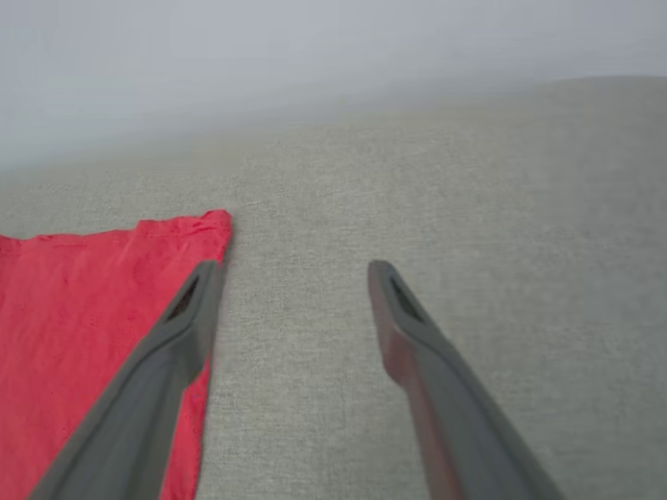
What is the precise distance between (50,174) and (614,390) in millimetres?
512

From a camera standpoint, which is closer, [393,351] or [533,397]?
[393,351]

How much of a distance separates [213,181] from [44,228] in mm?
172

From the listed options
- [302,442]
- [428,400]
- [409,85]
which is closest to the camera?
[428,400]

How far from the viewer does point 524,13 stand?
1.377 ft

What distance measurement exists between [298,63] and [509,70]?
0.26 m

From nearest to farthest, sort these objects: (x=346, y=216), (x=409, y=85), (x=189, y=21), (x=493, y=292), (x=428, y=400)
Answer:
(x=428, y=400)
(x=493, y=292)
(x=346, y=216)
(x=189, y=21)
(x=409, y=85)

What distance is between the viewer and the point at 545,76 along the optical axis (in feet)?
1.60

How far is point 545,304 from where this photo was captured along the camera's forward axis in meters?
0.23

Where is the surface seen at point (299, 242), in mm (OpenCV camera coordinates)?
(-25, -6, 273)

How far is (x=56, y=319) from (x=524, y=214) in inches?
13.79

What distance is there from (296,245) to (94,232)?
0.19 meters

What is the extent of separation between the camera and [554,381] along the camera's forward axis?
0.695 feet

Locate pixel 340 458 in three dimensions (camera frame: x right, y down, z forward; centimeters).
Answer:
(0.4, 11.2, 20.0)

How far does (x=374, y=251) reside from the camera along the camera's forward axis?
0.26 metres

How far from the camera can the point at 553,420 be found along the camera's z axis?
203mm

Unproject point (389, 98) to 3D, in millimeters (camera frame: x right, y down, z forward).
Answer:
(72, -198, 497)

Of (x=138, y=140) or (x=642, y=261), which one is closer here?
(x=642, y=261)

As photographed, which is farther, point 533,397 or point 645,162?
point 645,162

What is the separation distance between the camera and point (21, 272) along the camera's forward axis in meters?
0.29

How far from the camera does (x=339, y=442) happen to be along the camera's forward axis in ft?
0.67

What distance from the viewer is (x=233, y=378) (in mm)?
225

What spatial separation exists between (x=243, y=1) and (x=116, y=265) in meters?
0.30
